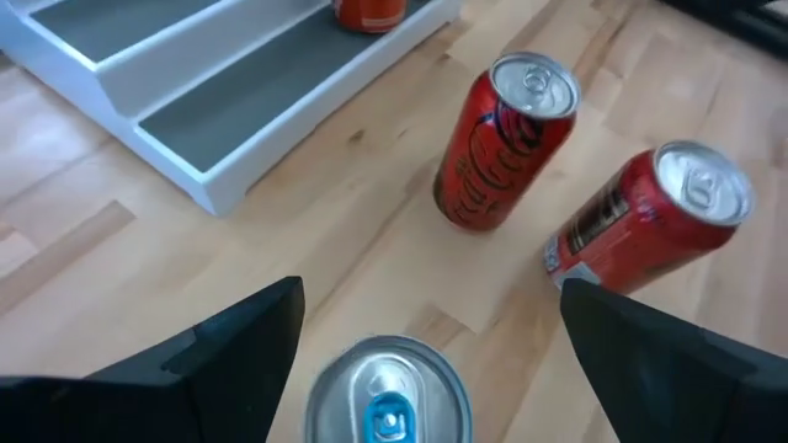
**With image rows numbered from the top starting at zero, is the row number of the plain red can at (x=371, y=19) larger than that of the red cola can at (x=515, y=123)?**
no

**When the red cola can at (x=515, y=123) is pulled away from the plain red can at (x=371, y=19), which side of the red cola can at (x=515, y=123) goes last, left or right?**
left

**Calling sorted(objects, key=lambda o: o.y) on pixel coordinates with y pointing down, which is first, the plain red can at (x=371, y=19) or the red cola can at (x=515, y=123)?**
the plain red can

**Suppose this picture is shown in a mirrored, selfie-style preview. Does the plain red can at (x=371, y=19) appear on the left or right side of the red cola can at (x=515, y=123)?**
right

